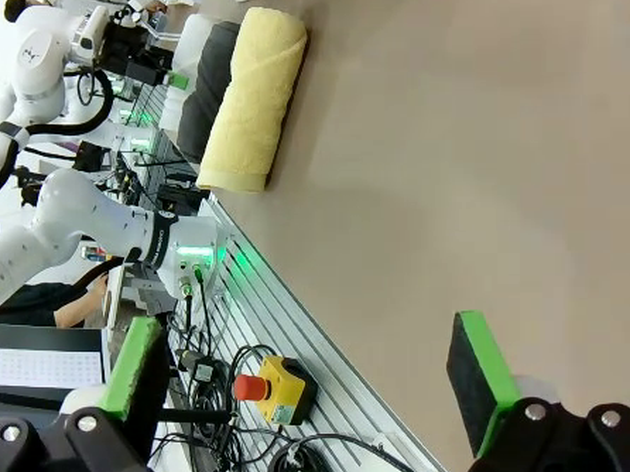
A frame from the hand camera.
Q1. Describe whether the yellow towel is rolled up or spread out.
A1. The yellow towel is rolled up.

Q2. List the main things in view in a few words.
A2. Rolled towels, robot arms, emergency stop, cables, gripper fingers

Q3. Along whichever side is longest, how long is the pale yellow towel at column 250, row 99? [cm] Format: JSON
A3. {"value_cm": 21.1}

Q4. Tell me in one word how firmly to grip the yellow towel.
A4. Gently

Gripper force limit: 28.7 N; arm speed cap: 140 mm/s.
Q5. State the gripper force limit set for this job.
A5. 28.7 N

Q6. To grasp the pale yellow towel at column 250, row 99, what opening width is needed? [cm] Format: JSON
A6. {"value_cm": 7.3}

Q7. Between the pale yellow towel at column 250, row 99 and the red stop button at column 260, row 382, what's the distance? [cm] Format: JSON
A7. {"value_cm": 38.1}

